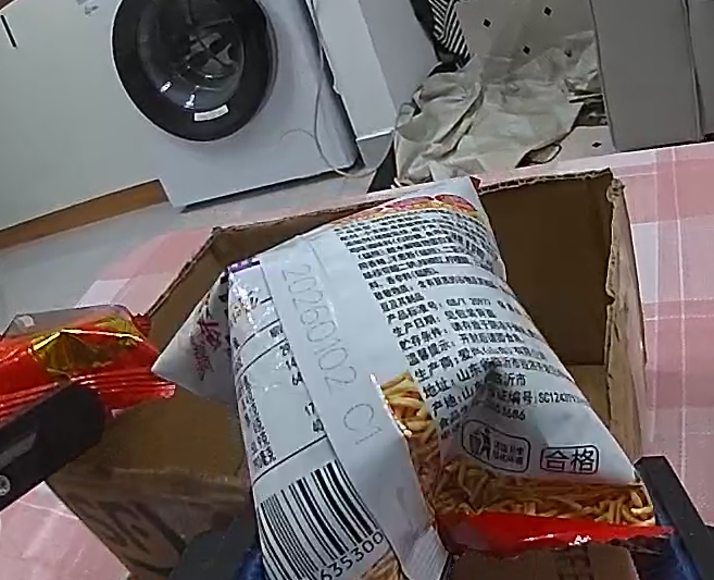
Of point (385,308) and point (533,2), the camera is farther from point (533,2).
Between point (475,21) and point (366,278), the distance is 2.03 meters.
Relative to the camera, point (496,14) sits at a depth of 1.90 meters.
